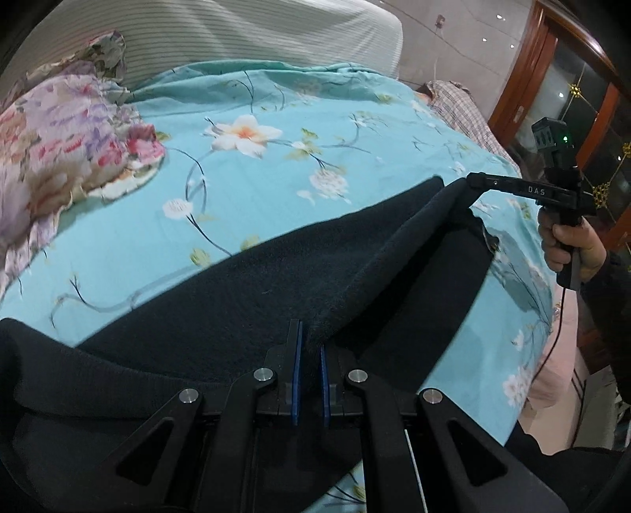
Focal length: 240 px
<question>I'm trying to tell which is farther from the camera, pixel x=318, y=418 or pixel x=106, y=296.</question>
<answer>pixel x=106, y=296</answer>
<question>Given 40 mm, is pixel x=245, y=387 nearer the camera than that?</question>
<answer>No.</answer>
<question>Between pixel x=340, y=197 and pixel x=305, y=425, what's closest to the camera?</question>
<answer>pixel x=305, y=425</answer>
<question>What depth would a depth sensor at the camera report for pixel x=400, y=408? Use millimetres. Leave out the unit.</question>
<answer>65</answer>
